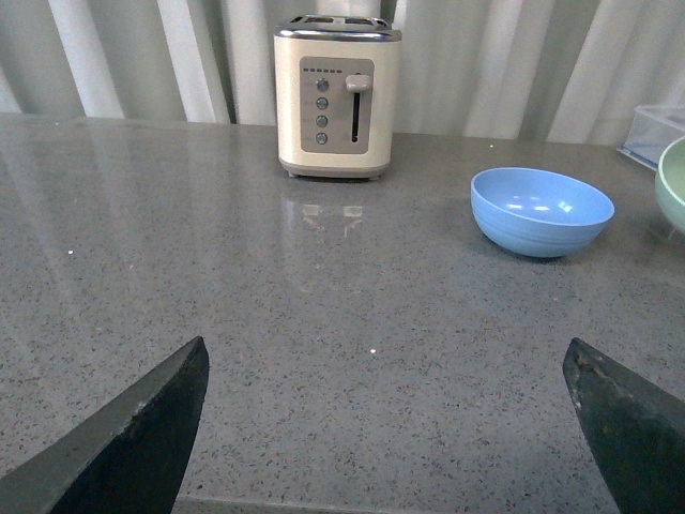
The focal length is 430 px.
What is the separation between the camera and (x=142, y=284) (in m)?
0.364

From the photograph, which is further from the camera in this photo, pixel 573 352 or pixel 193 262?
pixel 193 262

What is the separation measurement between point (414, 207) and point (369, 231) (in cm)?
8.7

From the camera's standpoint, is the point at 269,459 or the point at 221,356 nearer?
the point at 269,459

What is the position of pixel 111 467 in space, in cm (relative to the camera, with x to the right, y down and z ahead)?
(-3.5, 3.1, 6.5)

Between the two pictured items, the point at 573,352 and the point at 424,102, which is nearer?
the point at 573,352

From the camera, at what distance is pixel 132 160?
621 mm

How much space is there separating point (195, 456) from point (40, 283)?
233 millimetres

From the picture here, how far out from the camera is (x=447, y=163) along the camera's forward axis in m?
0.661

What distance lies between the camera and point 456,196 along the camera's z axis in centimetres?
54.6

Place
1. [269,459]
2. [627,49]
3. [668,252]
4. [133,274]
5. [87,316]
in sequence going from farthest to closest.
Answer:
1. [627,49]
2. [668,252]
3. [133,274]
4. [87,316]
5. [269,459]

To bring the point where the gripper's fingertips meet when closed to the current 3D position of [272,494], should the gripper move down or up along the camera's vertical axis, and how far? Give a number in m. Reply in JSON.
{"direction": "down", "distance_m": 0.096}

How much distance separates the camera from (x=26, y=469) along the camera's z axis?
61mm

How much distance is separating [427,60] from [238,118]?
0.356 metres

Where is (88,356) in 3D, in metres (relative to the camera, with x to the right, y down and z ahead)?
(-0.174, 0.064, 0.291)

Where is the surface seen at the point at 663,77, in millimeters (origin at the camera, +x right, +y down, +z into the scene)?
(544, -315, 717)

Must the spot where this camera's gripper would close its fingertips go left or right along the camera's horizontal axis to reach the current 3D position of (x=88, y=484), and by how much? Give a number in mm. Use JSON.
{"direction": "left", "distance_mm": 45}

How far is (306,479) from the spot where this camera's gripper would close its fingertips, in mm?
156

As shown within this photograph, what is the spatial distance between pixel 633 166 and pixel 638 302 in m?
0.429

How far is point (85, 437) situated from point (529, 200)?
487mm

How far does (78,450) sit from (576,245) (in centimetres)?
40.9

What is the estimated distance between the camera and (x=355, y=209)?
1.651 feet

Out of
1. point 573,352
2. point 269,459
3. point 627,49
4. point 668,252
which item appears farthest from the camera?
point 627,49

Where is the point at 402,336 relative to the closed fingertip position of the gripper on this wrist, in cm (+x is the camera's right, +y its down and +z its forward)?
(3.7, 3.4, 21.9)

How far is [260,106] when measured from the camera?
77.4cm

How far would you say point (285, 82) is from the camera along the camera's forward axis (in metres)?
0.501

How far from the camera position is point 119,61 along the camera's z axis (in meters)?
0.759
